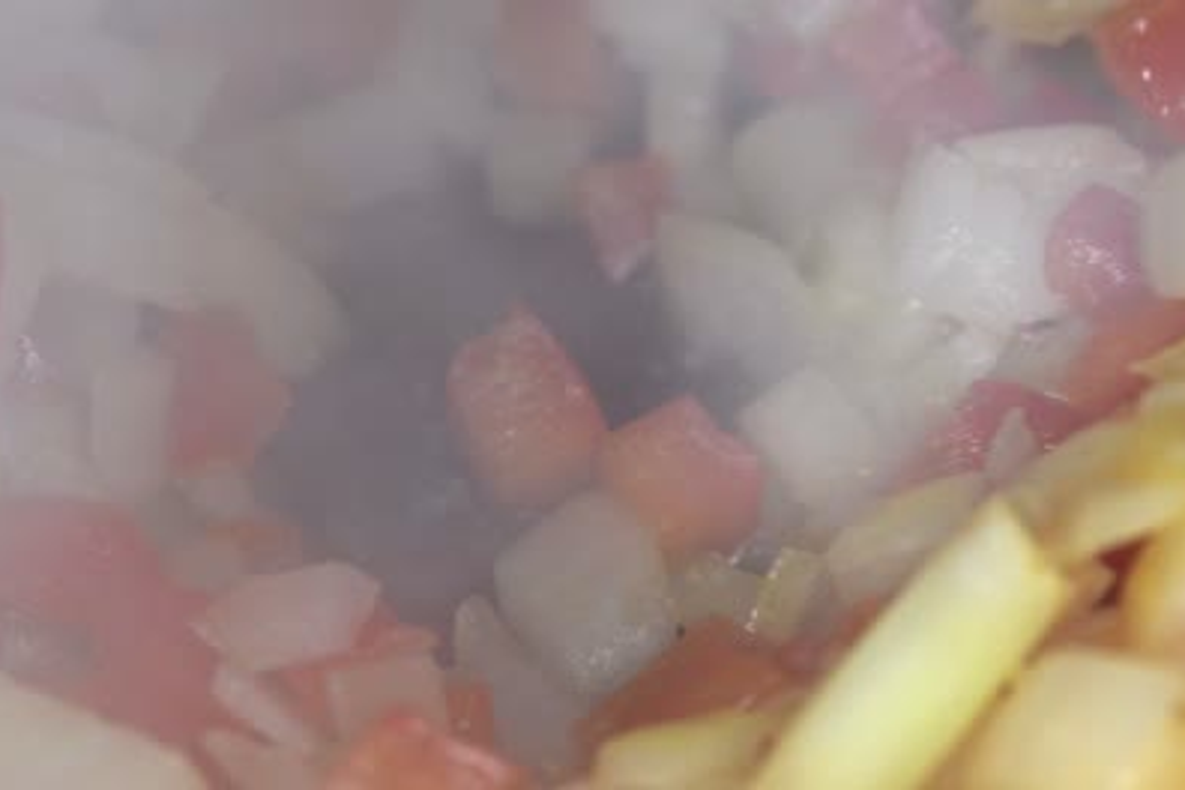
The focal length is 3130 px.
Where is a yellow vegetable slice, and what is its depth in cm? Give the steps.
Pixel: (899, 537)
Edge pixels: (836, 585), (980, 477)
Size in the image = sqrt((980 - 836)^2 + (585 - 477)^2) = 180 px
Actual size: about 1.0 cm
Distance = focal length * actual size / size in the image = 3130 * 1.0 / 180 = 17.4 cm
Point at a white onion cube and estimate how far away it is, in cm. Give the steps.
Pixel: (588, 593)
Edge pixels: (555, 513), (623, 680)
Size in the image = sqrt((623 - 555)^2 + (680 - 513)^2) = 180 px
Actual size: about 1.1 cm
Distance = focal length * actual size / size in the image = 3130 * 1.1 / 180 = 19.1 cm
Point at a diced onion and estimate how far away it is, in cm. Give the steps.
Pixel: (997, 219)
Edge pixels: (911, 294), (1102, 127)
Size in the image = sqrt((1102 - 911)^2 + (294 - 127)^2) = 254 px
Actual size: about 1.6 cm
Distance = focal length * actual size / size in the image = 3130 * 1.6 / 254 = 19.7 cm
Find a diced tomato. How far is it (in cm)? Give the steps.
Pixel: (692, 680)
Edge pixels: (582, 722), (773, 650)
Size in the image = sqrt((773 - 582)^2 + (722 - 650)^2) = 204 px
Actual size: about 1.2 cm
Distance = focal length * actual size / size in the image = 3130 * 1.2 / 204 = 18.4 cm
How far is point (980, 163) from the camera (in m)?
0.200
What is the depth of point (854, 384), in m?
0.199
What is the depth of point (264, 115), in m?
0.214
